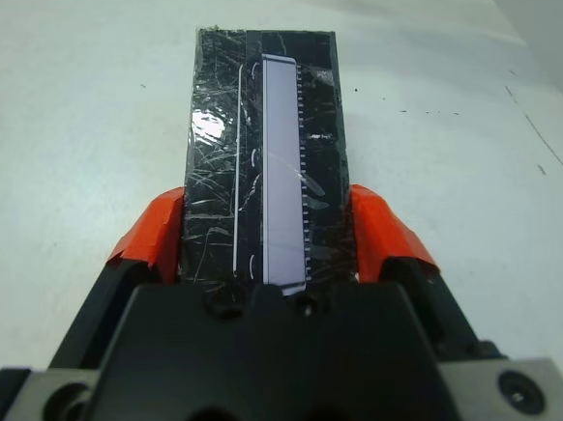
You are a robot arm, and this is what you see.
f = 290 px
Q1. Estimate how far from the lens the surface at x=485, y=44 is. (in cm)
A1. 25.7

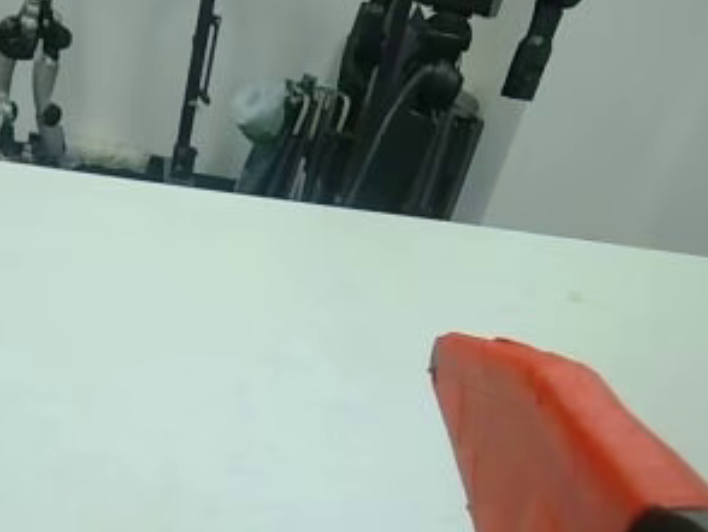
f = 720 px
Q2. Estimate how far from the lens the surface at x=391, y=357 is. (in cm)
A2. 43.0

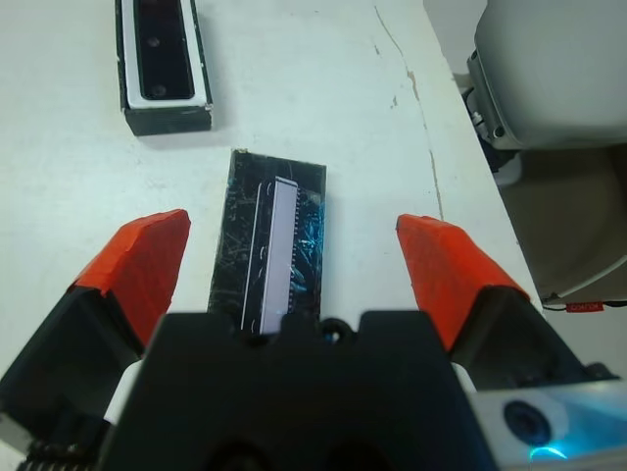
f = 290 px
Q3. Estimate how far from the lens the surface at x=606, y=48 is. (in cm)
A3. 17.4

